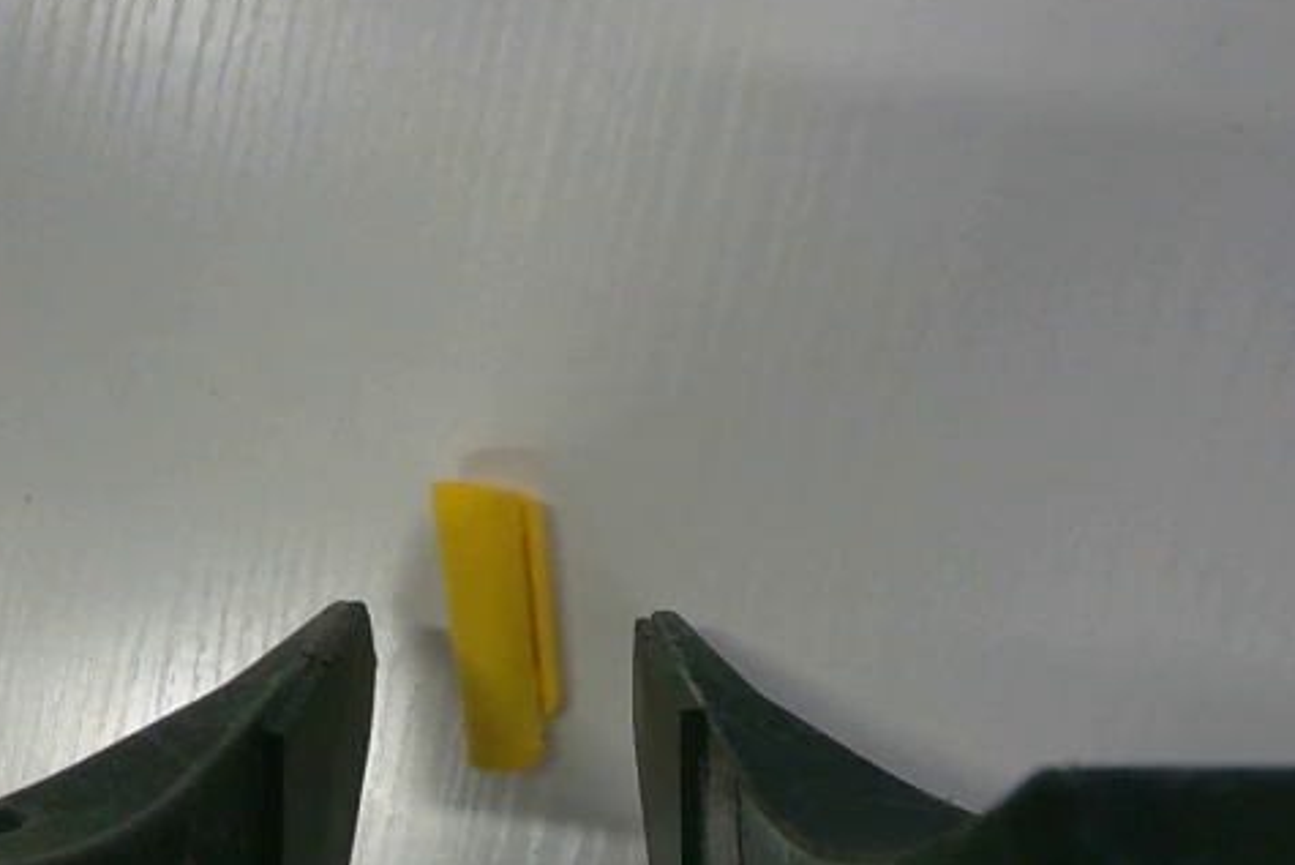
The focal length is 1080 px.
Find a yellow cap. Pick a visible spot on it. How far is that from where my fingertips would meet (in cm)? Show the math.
Where the fingertips would meet: pixel (522, 618), depth ≈ 14.9 cm
Yellow cap: pixel (489, 525), depth ≈ 15.0 cm
Forward = object depth - fingertip depth = 15.0 - 14.9 = 0.1 cm
Right of the fingertips ≈ -0.5 cm
Down from the fingertips ≈ -1.3 cm
Straight-line distance = √(forward² + right² + down²) = √(0.1² + (-0.5)² + (-1.3)²) = 1.4 cm
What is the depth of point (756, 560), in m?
0.152
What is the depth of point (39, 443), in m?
0.166
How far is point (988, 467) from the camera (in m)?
0.146
